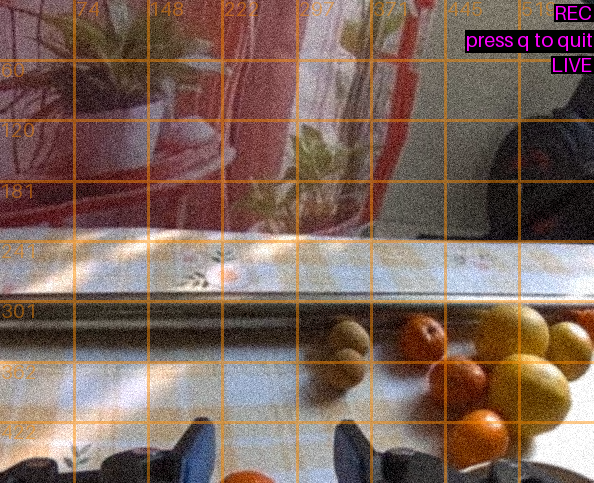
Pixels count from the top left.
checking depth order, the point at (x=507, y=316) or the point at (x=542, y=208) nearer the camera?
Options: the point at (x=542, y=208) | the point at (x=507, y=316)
the point at (x=507, y=316)
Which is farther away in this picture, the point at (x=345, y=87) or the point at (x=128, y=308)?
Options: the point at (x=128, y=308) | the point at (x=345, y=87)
the point at (x=345, y=87)
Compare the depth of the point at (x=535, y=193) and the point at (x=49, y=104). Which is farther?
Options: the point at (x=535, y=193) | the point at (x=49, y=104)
the point at (x=535, y=193)
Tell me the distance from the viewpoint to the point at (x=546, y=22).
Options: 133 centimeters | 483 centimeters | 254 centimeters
133 centimeters
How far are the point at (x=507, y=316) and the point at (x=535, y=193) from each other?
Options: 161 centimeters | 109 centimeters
109 centimeters
